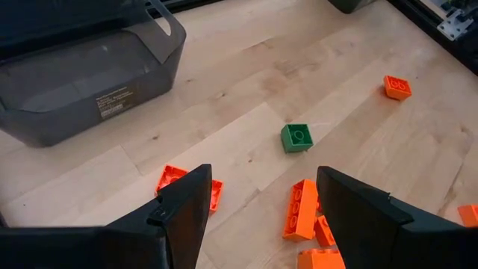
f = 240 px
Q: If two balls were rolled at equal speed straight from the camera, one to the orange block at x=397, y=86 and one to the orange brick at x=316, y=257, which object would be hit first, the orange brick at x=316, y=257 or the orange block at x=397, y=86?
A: the orange brick
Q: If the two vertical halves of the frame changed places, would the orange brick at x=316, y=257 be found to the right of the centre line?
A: no
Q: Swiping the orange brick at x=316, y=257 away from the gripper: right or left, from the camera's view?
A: right
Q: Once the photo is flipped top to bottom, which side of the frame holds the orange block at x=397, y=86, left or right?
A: right
